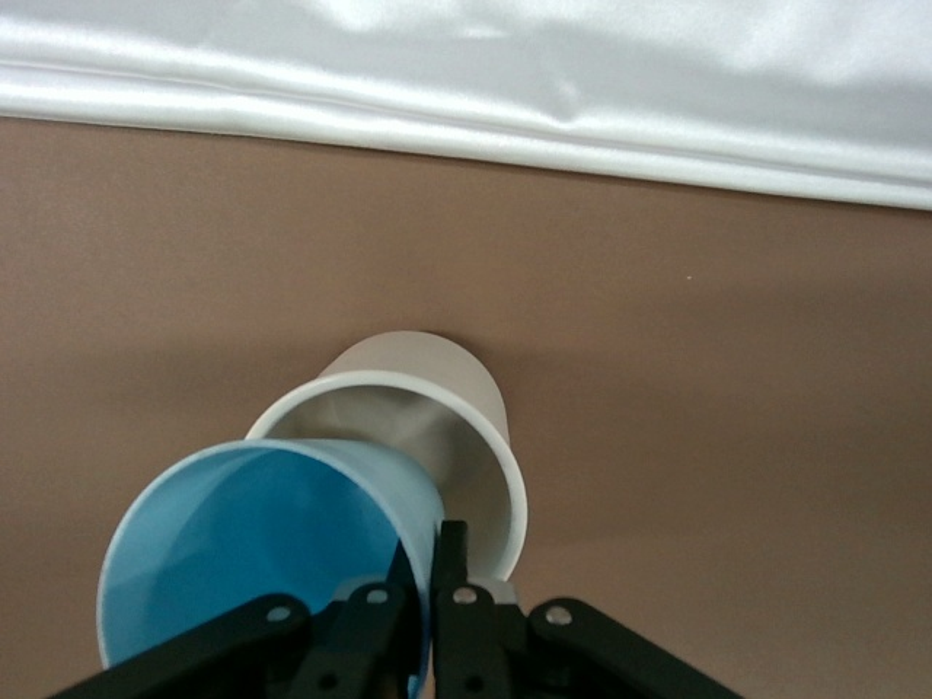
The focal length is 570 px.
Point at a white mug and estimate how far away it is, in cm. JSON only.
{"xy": [437, 436], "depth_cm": 24.2}
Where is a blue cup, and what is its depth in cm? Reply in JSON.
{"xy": [262, 561], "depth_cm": 18.2}
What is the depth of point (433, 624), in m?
0.116
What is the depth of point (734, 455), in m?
0.262
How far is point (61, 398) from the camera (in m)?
0.258
